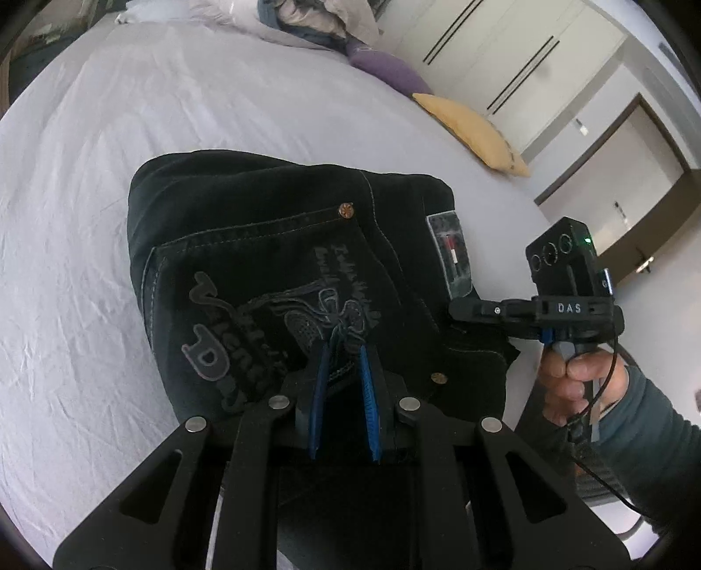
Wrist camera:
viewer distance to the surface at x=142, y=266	10.7 centimetres.
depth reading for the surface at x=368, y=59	80.7 centimetres.
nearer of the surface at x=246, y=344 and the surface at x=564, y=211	The surface at x=246, y=344.
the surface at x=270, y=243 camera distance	13.9 centimetres.
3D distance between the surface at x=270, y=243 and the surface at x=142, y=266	7.0 centimetres.
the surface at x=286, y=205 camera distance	15.6 centimetres.
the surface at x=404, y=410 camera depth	7.4 centimetres.
